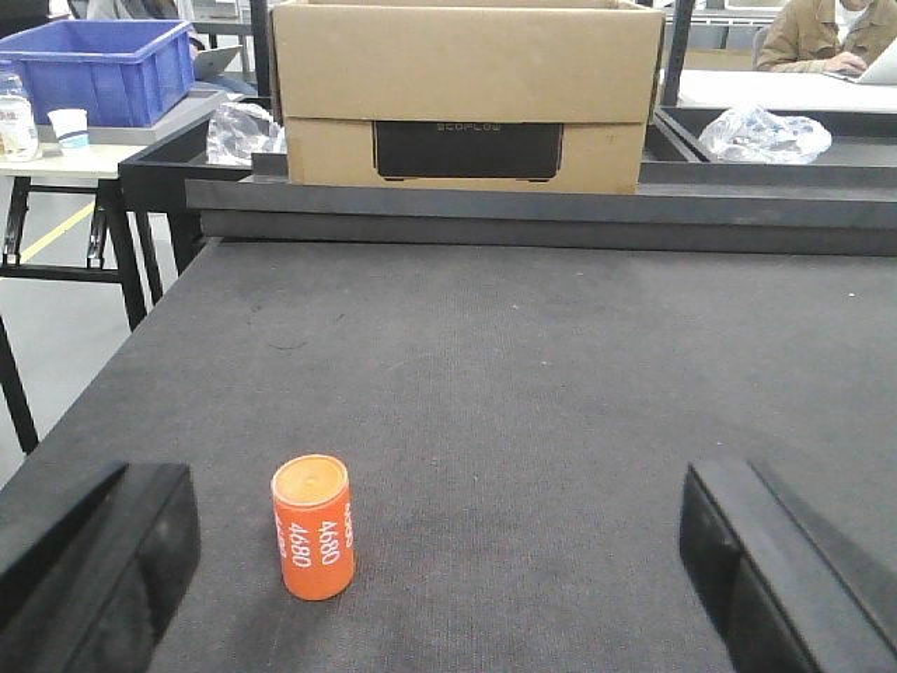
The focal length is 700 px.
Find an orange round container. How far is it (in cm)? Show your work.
Position in the image: (310, 487)
Opposite edges: (307, 456), (322, 598)
Span in the image = √((322 − 307)² + (598 − 456)²) = 143 px
Real span ≈ 8.8 cm
Depth = focal length × real span / span in the image = 700 × 8.8 / 143 = 43.1 cm
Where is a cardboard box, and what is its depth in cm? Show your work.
Position in the image: (456, 94)
Opposite edges: (281, 96), (652, 96)
Span in the image = 652 − 281 = 371 px
Real span ≈ 46.2 cm
Depth = focal length × real span / span in the image = 700 × 46.2 / 371 = 87.2 cm
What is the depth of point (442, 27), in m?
0.83
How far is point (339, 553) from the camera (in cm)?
42.9
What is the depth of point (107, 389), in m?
0.65
